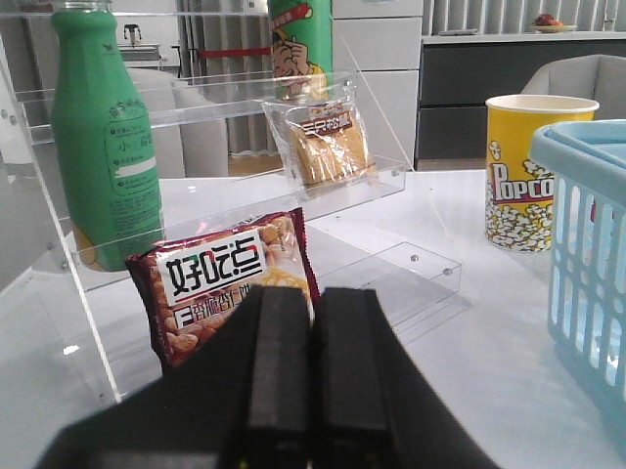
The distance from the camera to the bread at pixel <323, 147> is 19.1 in.
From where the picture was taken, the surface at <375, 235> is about 26.1 in away.
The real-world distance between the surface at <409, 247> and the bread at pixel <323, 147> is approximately 8.2 in.
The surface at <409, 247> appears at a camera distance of 24.4 in.
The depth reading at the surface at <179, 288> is 13.0 in.
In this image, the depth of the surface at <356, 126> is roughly 20.0 in.
